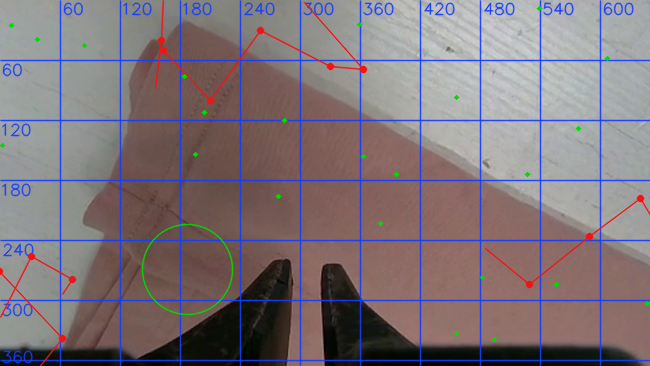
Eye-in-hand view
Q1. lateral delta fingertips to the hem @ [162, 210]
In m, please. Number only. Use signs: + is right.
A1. -0.059

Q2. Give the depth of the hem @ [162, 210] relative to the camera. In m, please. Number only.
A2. 0.192

